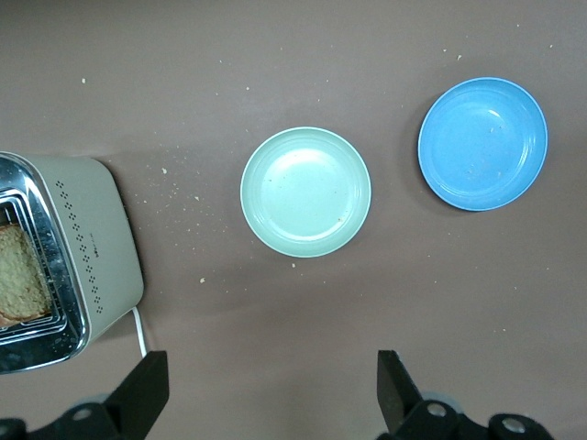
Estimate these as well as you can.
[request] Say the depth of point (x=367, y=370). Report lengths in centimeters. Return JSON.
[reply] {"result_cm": 60.6}
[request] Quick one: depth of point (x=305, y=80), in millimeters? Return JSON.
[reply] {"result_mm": 534}
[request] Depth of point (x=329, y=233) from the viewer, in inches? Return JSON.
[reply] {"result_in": 22.1}
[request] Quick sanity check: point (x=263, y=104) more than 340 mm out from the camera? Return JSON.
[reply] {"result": true}
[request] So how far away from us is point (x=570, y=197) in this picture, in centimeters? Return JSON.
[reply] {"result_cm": 56.0}
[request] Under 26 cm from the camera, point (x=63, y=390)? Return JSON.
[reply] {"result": false}
